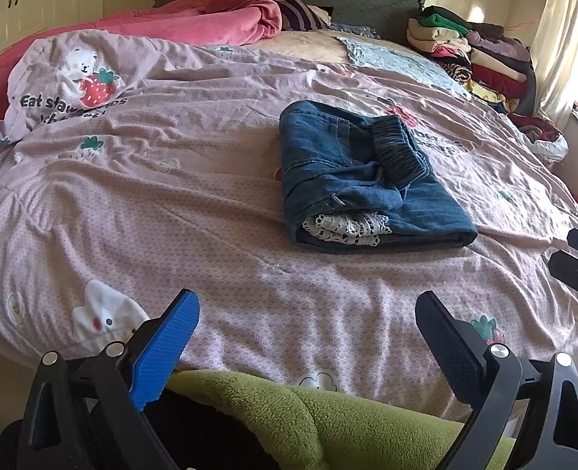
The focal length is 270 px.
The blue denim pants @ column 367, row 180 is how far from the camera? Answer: 20.9 centimeters.
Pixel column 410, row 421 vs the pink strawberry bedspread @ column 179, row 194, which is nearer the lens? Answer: Pixel column 410, row 421.
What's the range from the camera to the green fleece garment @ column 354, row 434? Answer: 11.0 centimeters.
